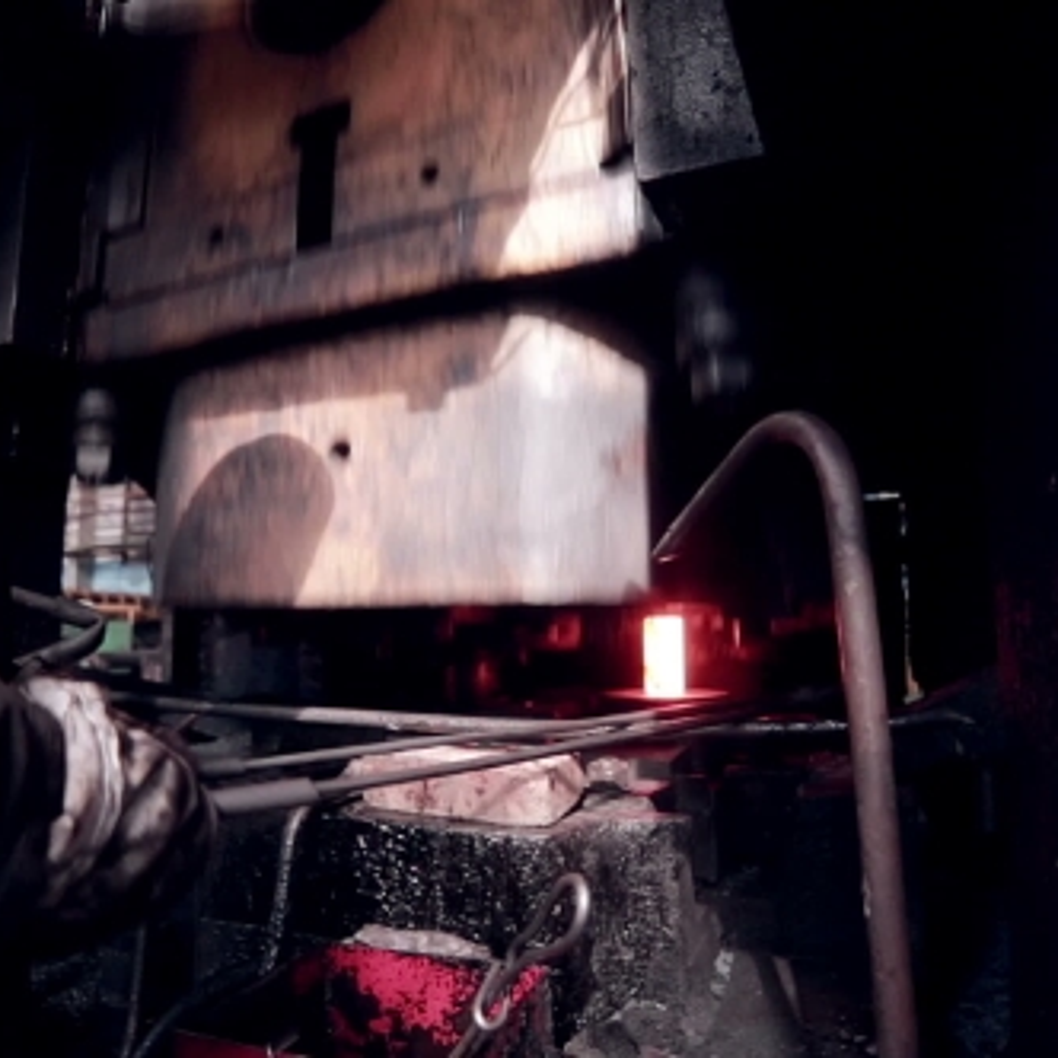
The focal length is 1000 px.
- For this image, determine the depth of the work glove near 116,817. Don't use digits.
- Fifty-seven centimetres.
